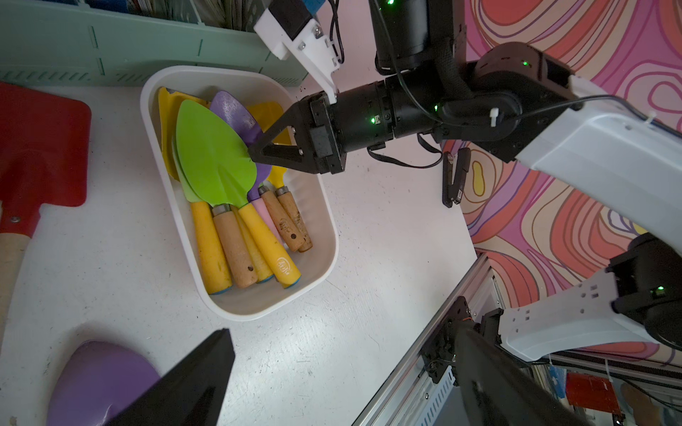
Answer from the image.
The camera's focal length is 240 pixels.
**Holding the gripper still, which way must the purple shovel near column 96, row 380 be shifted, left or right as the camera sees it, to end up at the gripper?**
Right.

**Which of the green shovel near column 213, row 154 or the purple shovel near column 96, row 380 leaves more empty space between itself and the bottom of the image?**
The green shovel.

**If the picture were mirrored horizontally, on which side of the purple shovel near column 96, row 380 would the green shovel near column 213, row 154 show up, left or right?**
Left.

